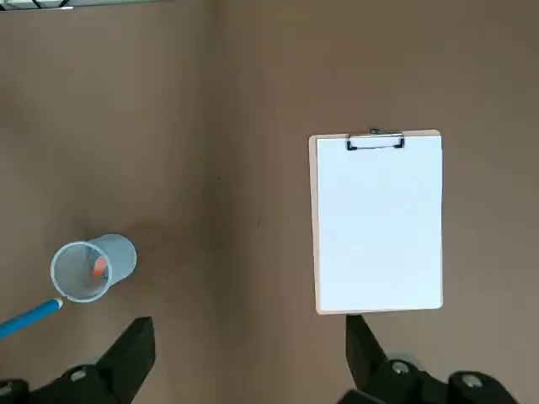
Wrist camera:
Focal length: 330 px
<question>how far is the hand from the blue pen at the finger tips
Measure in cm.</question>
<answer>~38.6 centimetres</answer>
